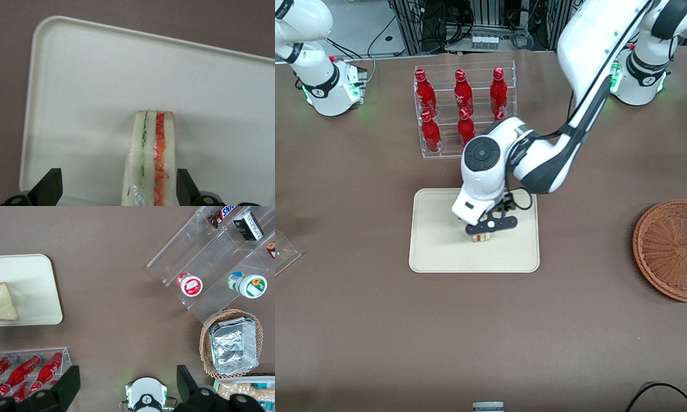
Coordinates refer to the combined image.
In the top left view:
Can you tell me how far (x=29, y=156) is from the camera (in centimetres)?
27.5

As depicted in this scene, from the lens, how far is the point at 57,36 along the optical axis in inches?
9.89

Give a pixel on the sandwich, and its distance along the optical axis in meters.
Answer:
[150,171], 0.187 meters

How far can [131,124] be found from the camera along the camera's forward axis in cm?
26.7

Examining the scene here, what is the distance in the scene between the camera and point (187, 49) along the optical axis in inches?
9.88

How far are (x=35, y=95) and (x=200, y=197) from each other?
24.1 cm

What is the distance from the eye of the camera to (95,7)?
247mm

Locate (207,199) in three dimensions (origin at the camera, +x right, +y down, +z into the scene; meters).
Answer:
(0.038, 0.052, 0.103)

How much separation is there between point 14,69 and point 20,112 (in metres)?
0.06

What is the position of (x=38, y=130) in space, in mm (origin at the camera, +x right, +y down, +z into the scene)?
(-138, 39, 270)

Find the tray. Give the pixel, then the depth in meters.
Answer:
[84,97], 0.262 meters

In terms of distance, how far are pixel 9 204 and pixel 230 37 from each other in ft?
0.90

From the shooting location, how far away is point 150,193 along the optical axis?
18.2cm

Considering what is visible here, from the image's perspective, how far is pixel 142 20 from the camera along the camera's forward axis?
248 mm

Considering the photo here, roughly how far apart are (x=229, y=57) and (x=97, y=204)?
0.28 meters

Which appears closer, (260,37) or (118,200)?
(260,37)

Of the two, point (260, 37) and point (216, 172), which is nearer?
point (260, 37)

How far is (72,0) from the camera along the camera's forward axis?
0.25m

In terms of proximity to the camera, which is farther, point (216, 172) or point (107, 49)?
point (216, 172)
